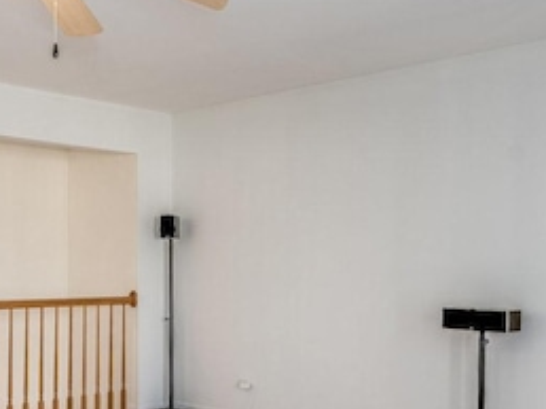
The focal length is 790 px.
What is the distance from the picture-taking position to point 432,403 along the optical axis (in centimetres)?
472

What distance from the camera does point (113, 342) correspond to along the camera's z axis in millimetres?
6382

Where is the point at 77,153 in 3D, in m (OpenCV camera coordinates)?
(-1.60, -0.40, 6.85)

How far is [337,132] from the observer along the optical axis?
5.39m

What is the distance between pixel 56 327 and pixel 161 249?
39.8 inches

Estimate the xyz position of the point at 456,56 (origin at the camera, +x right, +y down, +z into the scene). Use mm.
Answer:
(1097, -876, 4735)

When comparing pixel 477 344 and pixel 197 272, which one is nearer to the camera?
pixel 477 344

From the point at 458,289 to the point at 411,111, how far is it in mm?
1160

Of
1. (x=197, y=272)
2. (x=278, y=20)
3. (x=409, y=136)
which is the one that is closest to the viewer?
(x=278, y=20)

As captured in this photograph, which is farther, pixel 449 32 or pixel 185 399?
pixel 185 399

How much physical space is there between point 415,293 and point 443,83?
1291 mm

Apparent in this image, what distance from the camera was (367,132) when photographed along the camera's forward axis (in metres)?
5.22

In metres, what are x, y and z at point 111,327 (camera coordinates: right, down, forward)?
(-1.27, 0.98, 6.37)

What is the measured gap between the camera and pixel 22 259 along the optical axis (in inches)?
262

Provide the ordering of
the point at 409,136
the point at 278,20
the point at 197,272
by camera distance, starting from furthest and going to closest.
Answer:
1. the point at 197,272
2. the point at 409,136
3. the point at 278,20

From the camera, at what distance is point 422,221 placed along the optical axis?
487cm

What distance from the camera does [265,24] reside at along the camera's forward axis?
4.23 meters

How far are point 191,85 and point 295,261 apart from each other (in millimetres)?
1401

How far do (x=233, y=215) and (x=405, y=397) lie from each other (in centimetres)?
199

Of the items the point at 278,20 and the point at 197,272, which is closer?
the point at 278,20

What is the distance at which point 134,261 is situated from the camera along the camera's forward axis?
635 cm

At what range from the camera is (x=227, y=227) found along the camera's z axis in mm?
6106

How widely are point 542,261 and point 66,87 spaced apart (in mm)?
3470
